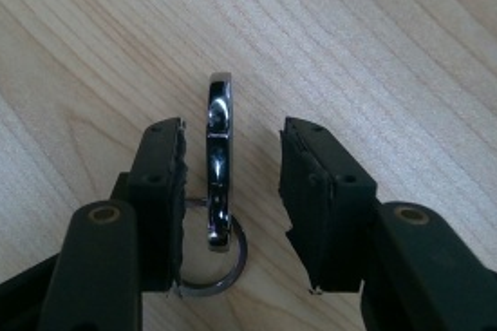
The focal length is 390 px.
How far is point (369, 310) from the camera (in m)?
0.070
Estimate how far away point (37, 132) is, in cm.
12.3
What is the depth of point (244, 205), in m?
0.118
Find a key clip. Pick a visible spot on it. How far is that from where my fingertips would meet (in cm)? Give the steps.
Where the fingertips would meet: pixel (231, 151), depth ≈ 11.2 cm
Key clip: pixel (219, 156), depth ≈ 9.7 cm
Forward = object depth - fingertip depth = 9.7 - 11.2 = -1.5 cm
Right of the fingertips ≈ -0.4 cm
Down from the fingertips ≈ 0.0 cm
Straight-line distance = √(forward² + right² + down²) = √((-1.5)² + (-0.4)² + 0.0²) = 1.6 cm
